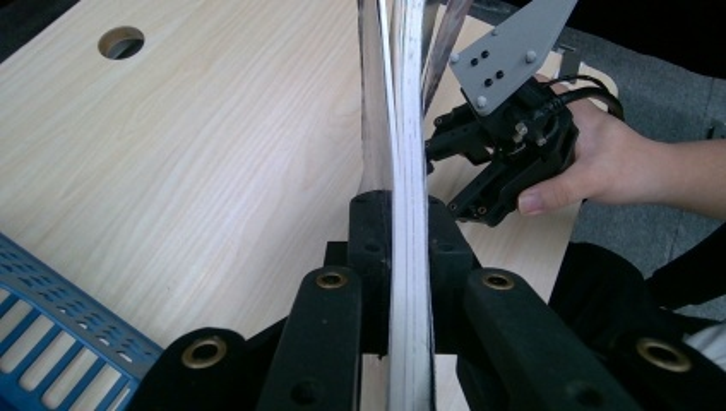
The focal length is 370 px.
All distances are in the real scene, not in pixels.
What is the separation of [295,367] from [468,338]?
0.131ft

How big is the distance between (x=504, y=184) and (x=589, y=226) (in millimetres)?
1027

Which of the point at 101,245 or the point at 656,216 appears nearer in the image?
the point at 101,245

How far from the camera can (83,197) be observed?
346mm

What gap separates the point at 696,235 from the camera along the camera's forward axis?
1.102m

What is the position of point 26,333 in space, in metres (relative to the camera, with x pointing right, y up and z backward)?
(-0.272, -0.103, -0.299)

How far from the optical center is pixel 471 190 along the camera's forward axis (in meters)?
0.256

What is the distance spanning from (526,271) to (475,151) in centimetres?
12.5

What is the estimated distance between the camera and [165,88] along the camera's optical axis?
396 millimetres

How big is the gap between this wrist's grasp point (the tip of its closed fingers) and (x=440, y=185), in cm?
26.3

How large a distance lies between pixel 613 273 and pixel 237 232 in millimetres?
400

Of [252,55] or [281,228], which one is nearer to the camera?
[281,228]

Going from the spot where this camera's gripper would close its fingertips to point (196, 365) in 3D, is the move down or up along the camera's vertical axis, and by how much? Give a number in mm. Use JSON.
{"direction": "down", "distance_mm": 17}

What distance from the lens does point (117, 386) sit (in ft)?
0.945

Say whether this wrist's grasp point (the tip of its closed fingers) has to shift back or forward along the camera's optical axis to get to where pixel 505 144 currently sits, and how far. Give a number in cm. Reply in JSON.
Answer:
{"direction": "forward", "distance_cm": 13.3}

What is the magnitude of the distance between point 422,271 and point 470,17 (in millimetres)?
465

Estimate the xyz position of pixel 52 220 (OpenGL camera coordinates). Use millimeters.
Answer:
(-283, -13, -336)

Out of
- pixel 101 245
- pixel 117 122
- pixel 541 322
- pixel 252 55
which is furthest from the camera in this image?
pixel 252 55

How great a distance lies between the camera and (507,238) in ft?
1.144

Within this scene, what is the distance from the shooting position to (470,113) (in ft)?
0.935

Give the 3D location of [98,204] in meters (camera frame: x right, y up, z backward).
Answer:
(-0.246, 0.001, -0.343)

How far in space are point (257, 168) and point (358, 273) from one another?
304 mm

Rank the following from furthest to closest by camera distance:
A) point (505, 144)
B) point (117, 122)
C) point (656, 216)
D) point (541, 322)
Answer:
1. point (656, 216)
2. point (117, 122)
3. point (505, 144)
4. point (541, 322)

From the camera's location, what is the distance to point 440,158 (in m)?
0.310

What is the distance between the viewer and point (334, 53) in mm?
422

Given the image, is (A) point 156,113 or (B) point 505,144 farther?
(A) point 156,113

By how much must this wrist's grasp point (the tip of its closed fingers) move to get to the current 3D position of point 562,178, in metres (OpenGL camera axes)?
(0.121, 0.025, -0.129)
